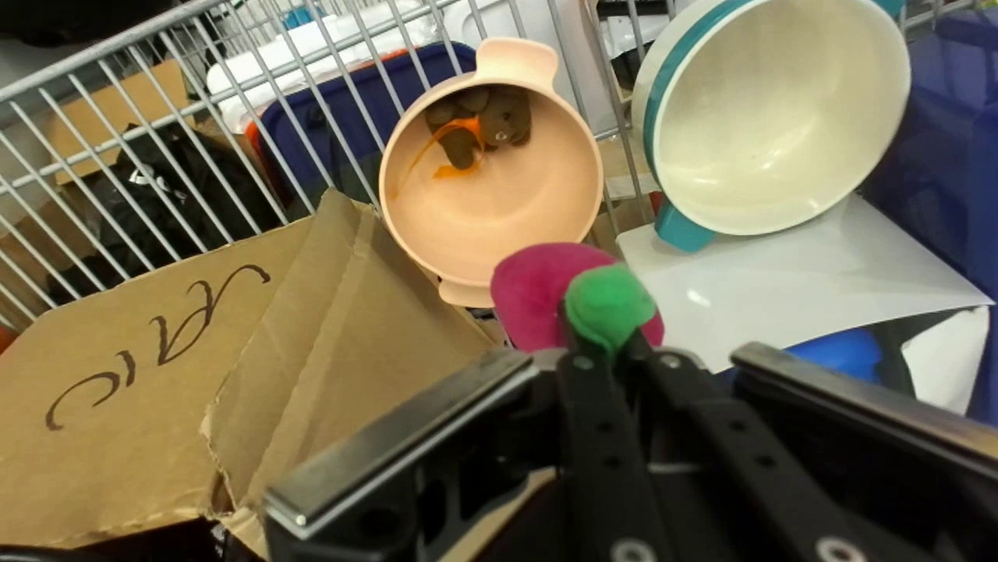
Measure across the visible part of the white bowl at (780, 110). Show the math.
True size ≈ 12.9 cm
Edge pixels: (643, 136), (911, 78)
Size in pixels = √((911 − 643)² + (136 − 78)²) = 274 px
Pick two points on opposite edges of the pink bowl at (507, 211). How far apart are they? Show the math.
True size ≈ 11.5 cm
Edge pixels: (397, 242), (574, 109)
Size in pixels = √((574 − 397)² + (242 − 109)²) = 221 px
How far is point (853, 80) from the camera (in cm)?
30.1
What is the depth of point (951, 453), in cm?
9.6
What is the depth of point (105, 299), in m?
0.364
